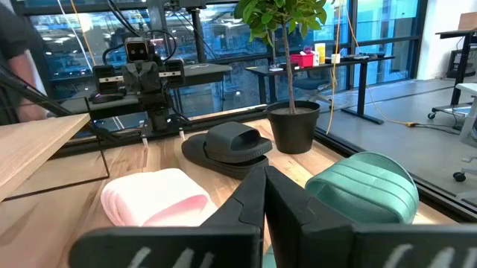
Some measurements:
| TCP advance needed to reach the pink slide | 14cm |
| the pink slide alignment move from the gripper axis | 11cm left, 11cm down |
